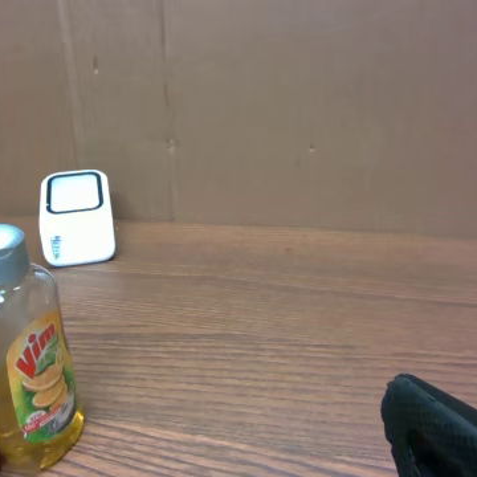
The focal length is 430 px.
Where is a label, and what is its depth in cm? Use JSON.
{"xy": [40, 370], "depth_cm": 26.0}
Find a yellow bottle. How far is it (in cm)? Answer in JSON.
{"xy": [19, 353], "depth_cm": 24.8}
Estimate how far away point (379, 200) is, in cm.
57.5
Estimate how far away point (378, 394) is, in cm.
33.2
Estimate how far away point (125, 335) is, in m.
0.413
